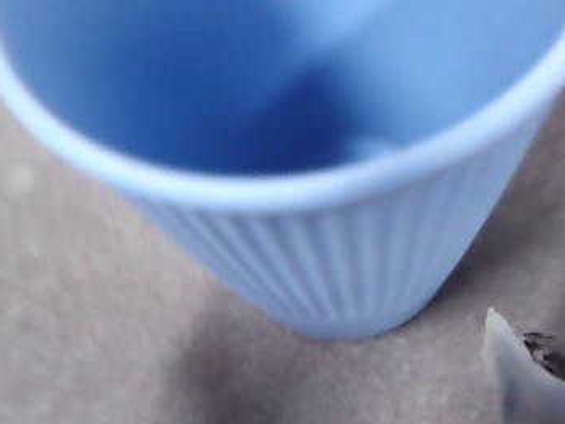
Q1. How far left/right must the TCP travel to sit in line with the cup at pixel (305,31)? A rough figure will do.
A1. Right by 14 millimeters

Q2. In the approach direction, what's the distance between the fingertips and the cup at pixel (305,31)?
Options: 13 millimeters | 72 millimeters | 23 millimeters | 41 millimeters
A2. 41 millimeters

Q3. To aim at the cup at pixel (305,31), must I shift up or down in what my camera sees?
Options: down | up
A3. up

